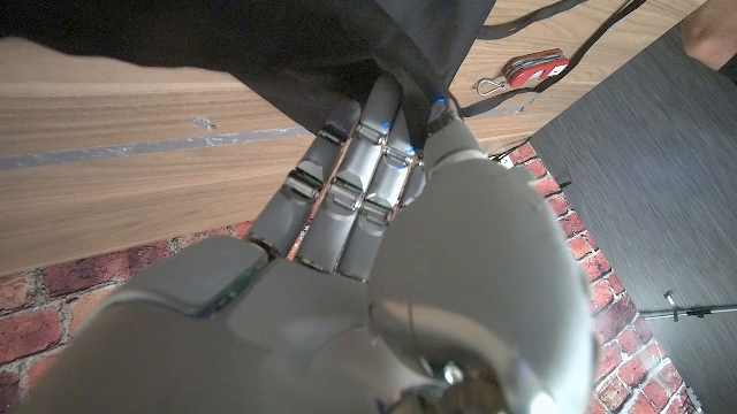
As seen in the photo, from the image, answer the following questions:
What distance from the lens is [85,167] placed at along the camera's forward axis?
0.902 feet

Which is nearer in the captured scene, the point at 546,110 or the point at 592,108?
the point at 546,110

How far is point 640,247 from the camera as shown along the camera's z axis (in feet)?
4.86

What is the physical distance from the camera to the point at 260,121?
12.24 inches

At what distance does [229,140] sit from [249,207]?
192 mm

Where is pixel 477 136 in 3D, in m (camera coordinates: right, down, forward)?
(0.248, -0.176, 0.610)

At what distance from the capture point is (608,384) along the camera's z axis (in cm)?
69.5

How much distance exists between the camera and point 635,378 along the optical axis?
72.4 cm

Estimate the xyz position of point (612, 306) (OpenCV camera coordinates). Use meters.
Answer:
(0.727, 0.255, 0.779)

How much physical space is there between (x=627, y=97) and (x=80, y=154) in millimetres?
2120

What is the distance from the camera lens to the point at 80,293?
1.415 ft

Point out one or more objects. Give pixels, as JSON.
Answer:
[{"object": "apron", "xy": [289, 47]}]

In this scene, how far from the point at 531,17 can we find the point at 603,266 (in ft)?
2.74

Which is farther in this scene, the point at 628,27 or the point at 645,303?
the point at 645,303

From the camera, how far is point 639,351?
75.5 centimetres

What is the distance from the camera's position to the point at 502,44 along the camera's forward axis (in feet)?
1.17

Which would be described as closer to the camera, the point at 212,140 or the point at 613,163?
the point at 212,140

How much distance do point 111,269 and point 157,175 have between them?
26.8cm
